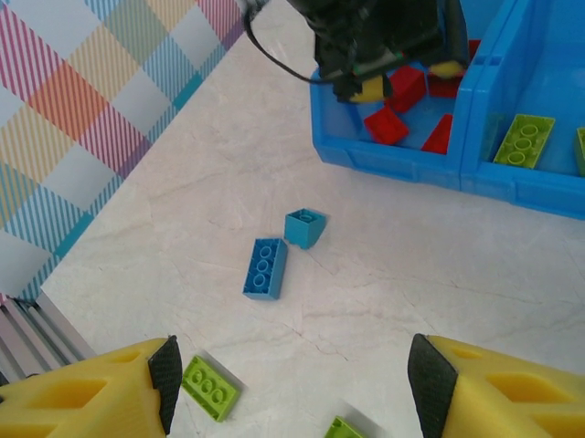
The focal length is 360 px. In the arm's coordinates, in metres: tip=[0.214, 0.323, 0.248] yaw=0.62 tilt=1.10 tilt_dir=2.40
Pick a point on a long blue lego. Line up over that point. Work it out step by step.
Long blue lego: pixel (265, 267)
Where the gripper would land: (413, 427)
Gap right in the image ≈ -0.121 m
Gap up in the image ≈ 0.153 m
Image right, in the arm's axes = (cos(yaw), sin(yaw)) = (cos(0.62), sin(0.62)) = (0.814, 0.581)
Image up, in the arm's axes = (-sin(yaw), cos(yaw)) = (-0.581, 0.814)
Move = gap right · image right + gap up · image up = -0.121 · (0.814, 0.581) + 0.153 · (-0.581, 0.814) = (-0.187, 0.054) m
New position = tip + move = (0.214, 0.323) + (-0.187, 0.054) = (0.027, 0.377) m
Distance to move = √((-0.187)² + 0.054²) = 0.195 m
Lined up before the move (within 0.02 m)? 0.195 ≥ 0.02, so no
